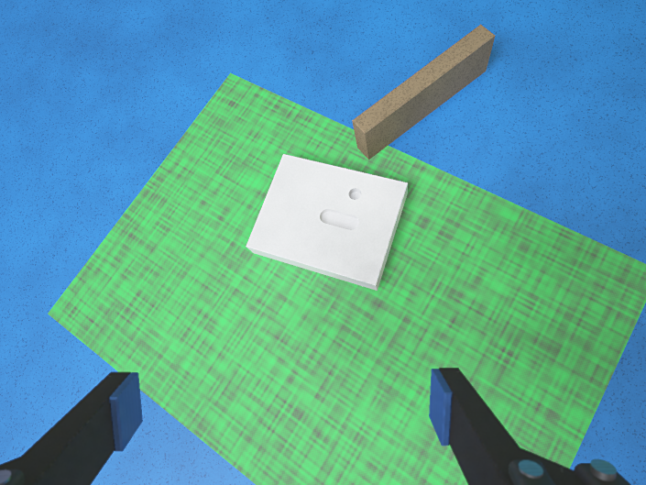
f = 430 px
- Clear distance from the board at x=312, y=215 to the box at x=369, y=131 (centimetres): 1.6 cm
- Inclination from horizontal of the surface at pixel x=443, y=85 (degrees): 90°
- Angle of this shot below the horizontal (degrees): 69°
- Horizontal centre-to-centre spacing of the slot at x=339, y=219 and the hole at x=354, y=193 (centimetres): 1.9 cm
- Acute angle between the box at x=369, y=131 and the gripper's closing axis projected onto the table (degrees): 36°
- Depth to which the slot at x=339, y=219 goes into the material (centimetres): 0.4 cm
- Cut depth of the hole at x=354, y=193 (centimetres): 0.5 cm
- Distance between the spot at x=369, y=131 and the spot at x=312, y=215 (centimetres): 6.1 cm
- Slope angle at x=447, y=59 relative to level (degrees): 0°
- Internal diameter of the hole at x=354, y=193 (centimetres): 0.8 cm
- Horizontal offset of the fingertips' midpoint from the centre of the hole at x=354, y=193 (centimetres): 11.3 cm
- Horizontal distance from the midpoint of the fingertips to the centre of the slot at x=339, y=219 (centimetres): 9.6 cm
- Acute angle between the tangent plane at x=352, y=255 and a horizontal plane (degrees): 0°
